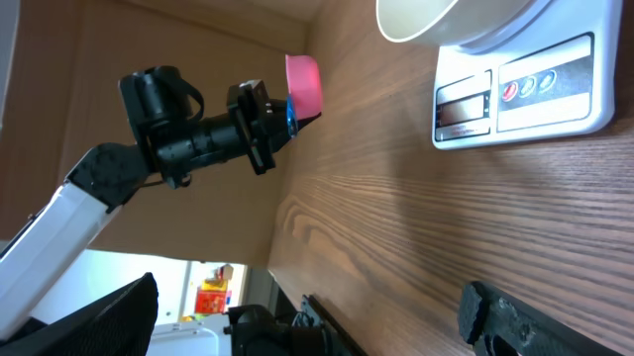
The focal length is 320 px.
For alignment with the small pink plastic scoop, is a left correction of the hand required?

Yes

how much left or right till im lined up with the scale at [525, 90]
Measure in mm.

For the scale: 156 mm to the right.

How deep is the small pink plastic scoop relative to the fingertips, in the gripper's pointing direction? Measure in mm.

Looks like 291 mm.

How far should I advance the hand so its fingertips are level with the scale? Measure in mm.

Around 171 mm to go.

To point directly at the scale, which way does the arm need to shift in the wrist camera view, upward or downward?

Camera frame says up.

